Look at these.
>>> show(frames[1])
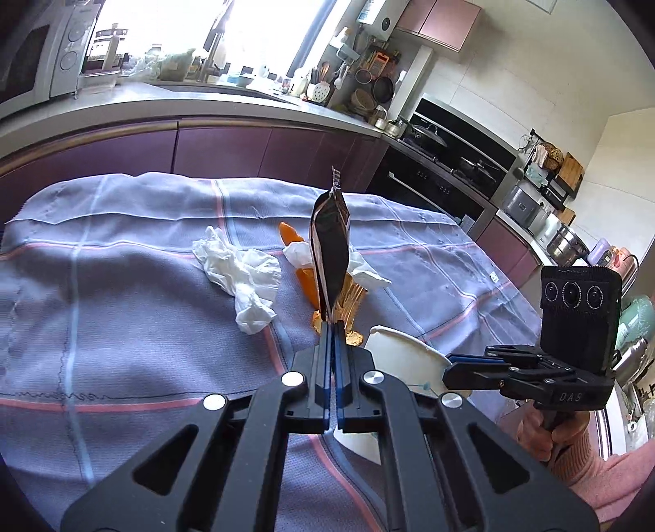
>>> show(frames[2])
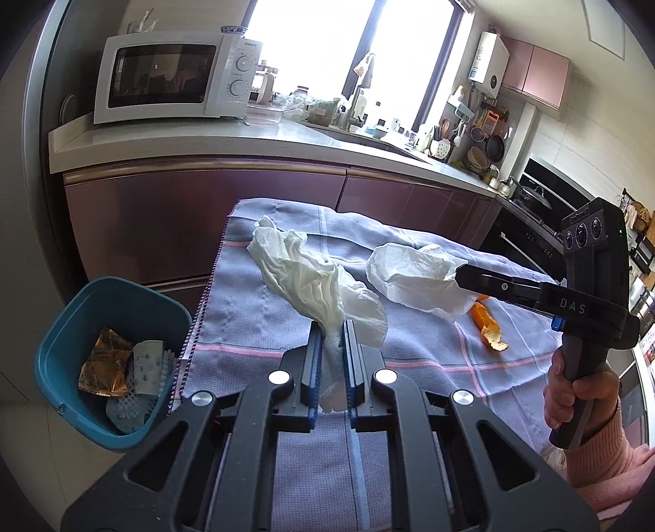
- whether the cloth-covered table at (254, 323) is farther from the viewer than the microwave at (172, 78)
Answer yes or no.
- no
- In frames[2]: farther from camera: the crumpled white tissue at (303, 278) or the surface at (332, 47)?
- the surface at (332, 47)
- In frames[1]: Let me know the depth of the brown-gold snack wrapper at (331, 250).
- about 12.2 cm
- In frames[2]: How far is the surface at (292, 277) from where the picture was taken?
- about 12.0 cm
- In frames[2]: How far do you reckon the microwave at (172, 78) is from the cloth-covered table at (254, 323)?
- about 64.8 cm
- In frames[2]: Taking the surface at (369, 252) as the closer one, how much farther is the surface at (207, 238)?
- about 19.0 cm
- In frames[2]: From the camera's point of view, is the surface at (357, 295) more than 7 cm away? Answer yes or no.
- yes
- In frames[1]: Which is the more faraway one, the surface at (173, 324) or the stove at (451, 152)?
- the stove at (451, 152)
